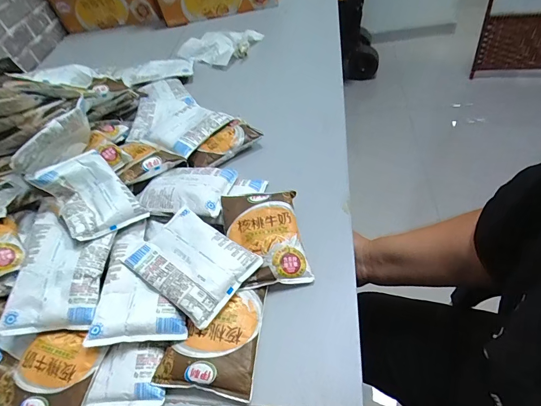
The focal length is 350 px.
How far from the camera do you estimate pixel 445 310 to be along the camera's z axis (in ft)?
1.93

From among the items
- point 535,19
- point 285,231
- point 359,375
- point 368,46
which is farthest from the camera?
point 368,46

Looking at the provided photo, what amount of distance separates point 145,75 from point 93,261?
1.553 ft

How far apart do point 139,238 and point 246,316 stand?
0.17m

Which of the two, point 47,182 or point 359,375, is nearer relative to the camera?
point 359,375

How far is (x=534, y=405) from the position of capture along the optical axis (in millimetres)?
241

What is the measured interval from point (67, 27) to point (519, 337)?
1281 mm

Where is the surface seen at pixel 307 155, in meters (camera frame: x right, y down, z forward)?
(0.090, -0.118, 0.857)

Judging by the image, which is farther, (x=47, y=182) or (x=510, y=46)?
(x=510, y=46)

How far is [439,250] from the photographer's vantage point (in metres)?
0.45

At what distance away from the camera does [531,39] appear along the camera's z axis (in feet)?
4.67

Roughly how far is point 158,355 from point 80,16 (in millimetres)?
1069

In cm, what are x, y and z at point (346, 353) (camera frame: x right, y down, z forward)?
(7.8, 15.3, 35.5)

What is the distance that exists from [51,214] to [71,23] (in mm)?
877

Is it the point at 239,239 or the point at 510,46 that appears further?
the point at 510,46

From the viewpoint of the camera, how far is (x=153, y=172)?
1.599 ft

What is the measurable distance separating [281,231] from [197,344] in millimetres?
151

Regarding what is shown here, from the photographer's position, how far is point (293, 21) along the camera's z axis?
85.0cm

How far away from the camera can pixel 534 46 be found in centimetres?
145.0

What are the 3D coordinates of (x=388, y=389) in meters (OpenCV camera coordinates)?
(0.192, 0.304, 0.567)

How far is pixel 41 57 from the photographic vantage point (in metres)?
0.97

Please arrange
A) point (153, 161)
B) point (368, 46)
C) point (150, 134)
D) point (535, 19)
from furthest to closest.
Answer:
point (368, 46), point (535, 19), point (150, 134), point (153, 161)

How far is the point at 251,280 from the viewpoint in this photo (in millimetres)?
386
